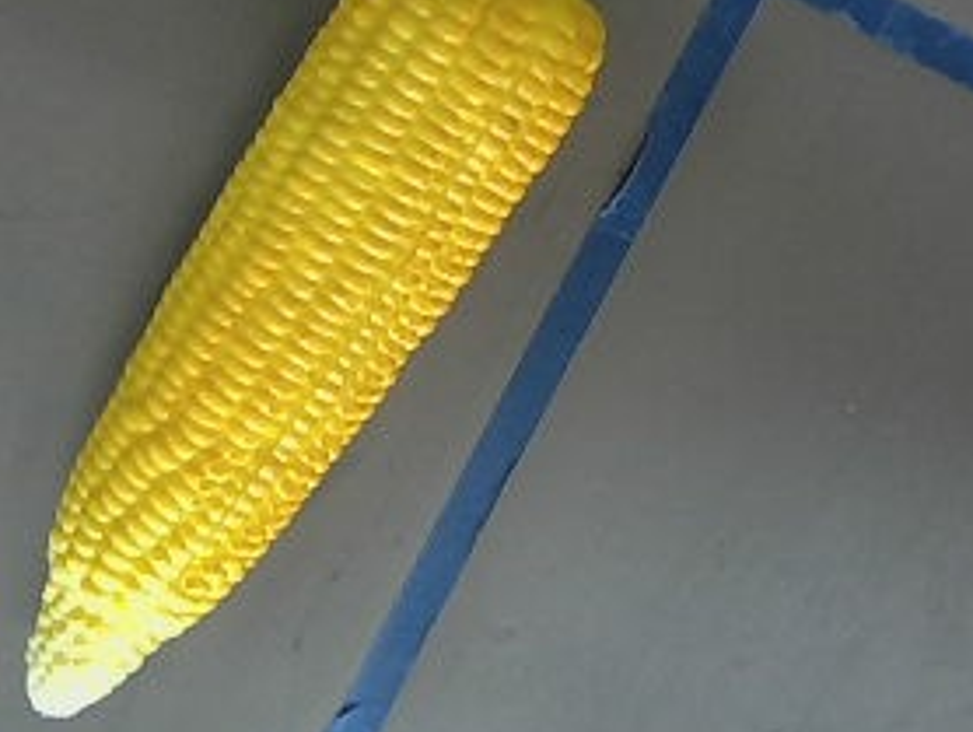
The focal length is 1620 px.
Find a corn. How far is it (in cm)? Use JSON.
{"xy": [446, 71], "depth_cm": 29.7}
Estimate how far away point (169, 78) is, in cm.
34.3
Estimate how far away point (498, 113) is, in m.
0.299
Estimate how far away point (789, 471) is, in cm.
35.5
